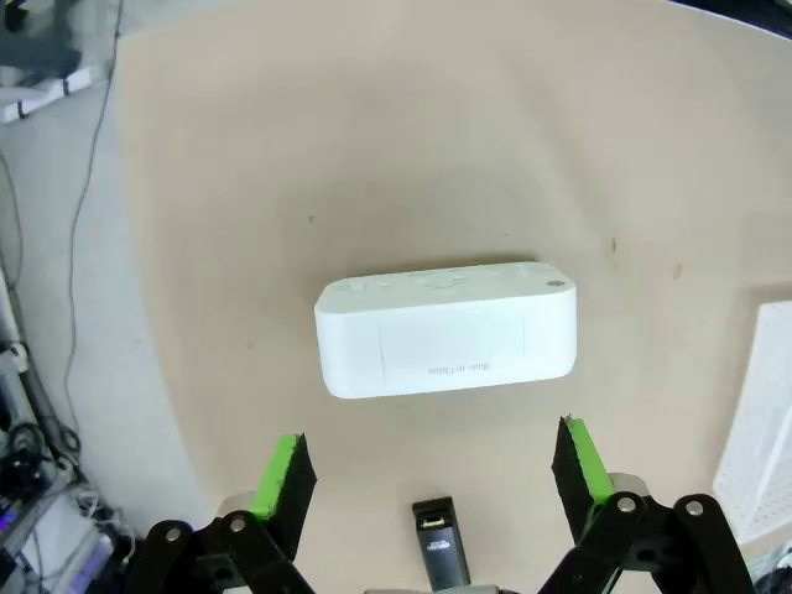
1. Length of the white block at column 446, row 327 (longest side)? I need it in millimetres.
About 130 millimetres.
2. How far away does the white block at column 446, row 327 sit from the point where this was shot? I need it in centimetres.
Its depth is about 21.2 centimetres.
